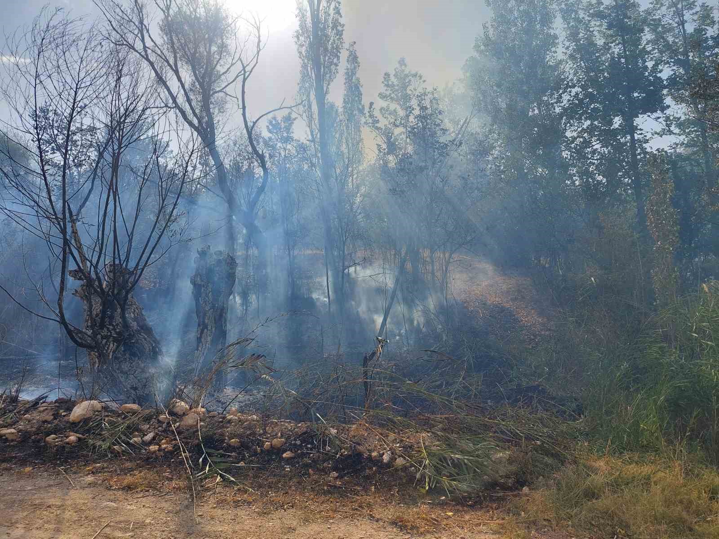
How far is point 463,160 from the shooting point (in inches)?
579

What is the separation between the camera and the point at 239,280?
57.2 feet

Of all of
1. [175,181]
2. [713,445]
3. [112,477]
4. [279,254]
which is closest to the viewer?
[112,477]

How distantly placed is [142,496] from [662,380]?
6.01 metres

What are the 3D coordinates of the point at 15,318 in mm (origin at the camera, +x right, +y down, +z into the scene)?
(-9446, 1351, 13000)

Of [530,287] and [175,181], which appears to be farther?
[530,287]

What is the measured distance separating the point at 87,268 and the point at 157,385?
5.73 ft

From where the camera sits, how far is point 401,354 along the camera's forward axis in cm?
1130

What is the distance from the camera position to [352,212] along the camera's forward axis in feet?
47.6

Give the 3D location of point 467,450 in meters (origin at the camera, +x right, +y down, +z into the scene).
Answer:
(0.94, 1.58, 4.12)

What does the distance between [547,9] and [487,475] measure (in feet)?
58.1

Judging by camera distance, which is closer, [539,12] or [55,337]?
[55,337]

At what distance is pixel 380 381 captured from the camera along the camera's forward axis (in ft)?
16.3

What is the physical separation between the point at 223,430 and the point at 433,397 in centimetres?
214

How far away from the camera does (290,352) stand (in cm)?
1264

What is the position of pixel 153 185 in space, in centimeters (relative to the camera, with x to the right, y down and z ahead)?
(-584, -238, 1340)

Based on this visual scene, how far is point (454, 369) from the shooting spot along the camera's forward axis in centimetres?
968

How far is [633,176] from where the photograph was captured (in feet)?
47.6

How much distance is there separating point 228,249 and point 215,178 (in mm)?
2835

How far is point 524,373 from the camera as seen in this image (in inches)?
381

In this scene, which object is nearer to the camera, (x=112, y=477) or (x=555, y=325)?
(x=112, y=477)

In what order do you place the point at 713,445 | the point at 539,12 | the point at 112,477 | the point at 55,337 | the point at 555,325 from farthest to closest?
the point at 539,12 > the point at 55,337 > the point at 555,325 > the point at 713,445 > the point at 112,477

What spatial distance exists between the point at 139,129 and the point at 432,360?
21.8ft
